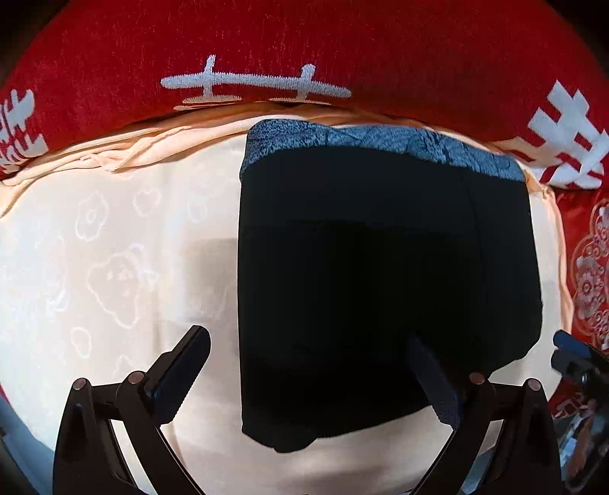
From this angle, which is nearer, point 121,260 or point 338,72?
point 338,72

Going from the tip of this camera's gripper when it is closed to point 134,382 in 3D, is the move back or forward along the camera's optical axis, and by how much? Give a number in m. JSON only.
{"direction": "back", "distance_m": 0.071}

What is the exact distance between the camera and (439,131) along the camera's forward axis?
7.87 inches

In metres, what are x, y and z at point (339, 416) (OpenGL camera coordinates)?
(0.018, -0.086, -0.109)

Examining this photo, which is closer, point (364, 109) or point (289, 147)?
point (289, 147)

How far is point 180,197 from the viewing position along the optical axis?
0.186 metres

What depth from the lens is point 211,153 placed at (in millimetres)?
187

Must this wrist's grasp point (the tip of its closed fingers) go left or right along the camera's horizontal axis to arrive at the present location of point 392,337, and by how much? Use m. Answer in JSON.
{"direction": "right", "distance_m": 0.046}

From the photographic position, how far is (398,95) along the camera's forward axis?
15.2 centimetres

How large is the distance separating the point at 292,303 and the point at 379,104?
18.0 cm

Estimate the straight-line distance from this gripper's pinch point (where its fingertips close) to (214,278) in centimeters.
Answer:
9.2

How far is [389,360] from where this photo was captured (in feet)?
0.372

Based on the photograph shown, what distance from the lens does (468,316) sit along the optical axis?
124 millimetres

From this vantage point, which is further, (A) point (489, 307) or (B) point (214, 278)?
(B) point (214, 278)

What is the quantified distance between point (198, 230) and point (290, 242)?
110 millimetres

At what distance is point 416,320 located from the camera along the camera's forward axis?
0.118 metres

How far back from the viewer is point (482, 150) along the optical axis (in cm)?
14.1

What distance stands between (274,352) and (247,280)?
0.040 metres

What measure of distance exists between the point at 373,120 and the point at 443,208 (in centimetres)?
12.9

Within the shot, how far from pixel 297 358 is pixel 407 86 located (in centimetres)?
21.2

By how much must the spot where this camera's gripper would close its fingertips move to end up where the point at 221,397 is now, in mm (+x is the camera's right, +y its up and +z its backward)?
(-72, -81, -36)

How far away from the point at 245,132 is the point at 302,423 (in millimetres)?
225

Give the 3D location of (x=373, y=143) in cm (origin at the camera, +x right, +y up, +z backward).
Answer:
(3.9, 6.9, -12.3)

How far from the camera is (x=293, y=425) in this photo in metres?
0.110

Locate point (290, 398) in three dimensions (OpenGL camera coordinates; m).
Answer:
(-0.008, -0.073, -0.110)
